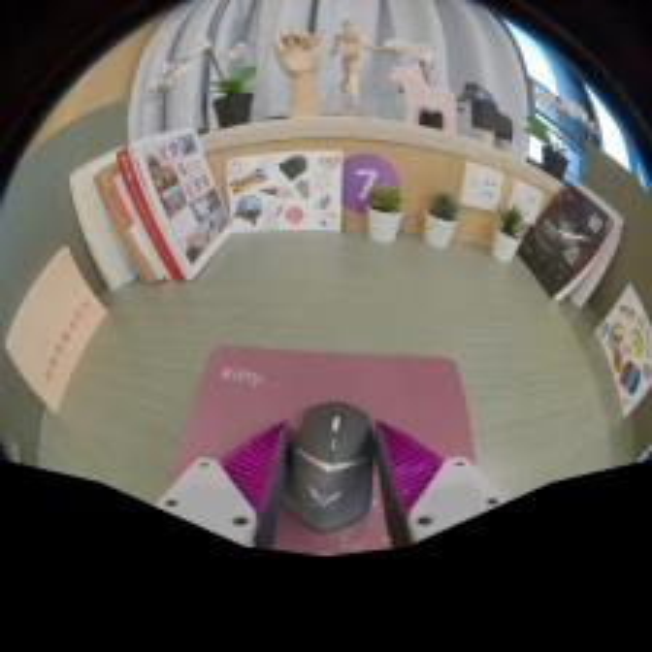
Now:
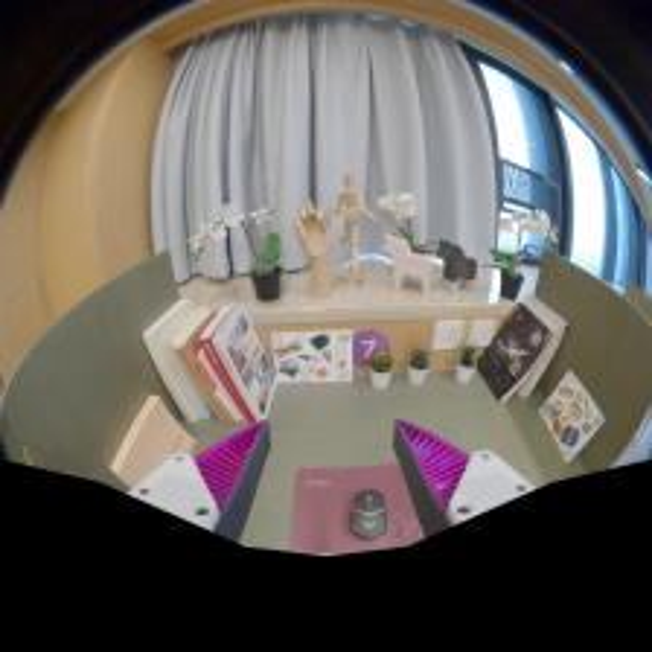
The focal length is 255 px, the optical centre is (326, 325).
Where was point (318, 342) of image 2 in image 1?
[291, 167]
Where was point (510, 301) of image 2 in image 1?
[556, 179]
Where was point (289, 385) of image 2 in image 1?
[247, 235]
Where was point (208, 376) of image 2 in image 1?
[123, 207]
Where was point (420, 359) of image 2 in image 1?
[445, 205]
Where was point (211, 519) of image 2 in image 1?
on the gripper
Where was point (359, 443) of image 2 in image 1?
[336, 311]
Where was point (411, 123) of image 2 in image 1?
out of view
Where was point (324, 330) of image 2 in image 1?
[300, 150]
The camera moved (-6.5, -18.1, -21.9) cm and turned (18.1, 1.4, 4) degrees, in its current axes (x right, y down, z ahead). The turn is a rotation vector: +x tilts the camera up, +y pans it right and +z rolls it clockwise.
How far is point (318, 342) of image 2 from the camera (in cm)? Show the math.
Match in image 1: (291, 167)
Lens distortion: too large to triangulate
Depth: about 66.1 cm
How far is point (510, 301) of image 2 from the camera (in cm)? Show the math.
Match in image 1: (556, 179)
Lens distortion: too large to triangulate
Depth: about 62.8 cm
